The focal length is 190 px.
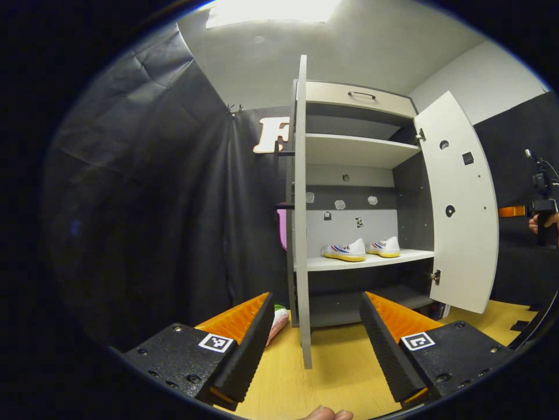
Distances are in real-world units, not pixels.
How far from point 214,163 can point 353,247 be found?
0.911 metres

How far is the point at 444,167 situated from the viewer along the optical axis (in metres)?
0.417

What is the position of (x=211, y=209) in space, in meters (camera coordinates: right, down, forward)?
(-0.380, -0.006, 0.981)

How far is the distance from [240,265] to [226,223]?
277mm

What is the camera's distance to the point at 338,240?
0.802m

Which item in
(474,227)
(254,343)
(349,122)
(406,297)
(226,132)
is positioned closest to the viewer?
(254,343)

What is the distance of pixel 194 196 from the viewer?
846 mm

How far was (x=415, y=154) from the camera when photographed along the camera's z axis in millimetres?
596

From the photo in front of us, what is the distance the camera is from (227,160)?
1112mm

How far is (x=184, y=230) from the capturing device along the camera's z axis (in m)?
0.757

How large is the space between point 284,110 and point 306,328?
138.5cm

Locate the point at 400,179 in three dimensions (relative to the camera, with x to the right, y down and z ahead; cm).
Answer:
(57.2, -17.3, 74.2)

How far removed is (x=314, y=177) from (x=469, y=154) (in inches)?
25.78

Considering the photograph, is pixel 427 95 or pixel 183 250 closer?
pixel 183 250

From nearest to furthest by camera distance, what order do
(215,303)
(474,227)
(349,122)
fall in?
(474,227)
(349,122)
(215,303)

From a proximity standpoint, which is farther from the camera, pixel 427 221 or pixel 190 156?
pixel 190 156

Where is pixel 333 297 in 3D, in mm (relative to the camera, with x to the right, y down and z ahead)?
(195, 387, 624)

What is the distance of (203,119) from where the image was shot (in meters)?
0.830

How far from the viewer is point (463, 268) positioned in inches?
12.50

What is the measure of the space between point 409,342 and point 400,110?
86.2cm

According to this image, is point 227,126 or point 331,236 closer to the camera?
point 331,236

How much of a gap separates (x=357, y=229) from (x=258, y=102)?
1279 millimetres

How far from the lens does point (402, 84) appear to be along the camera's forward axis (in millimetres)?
1453
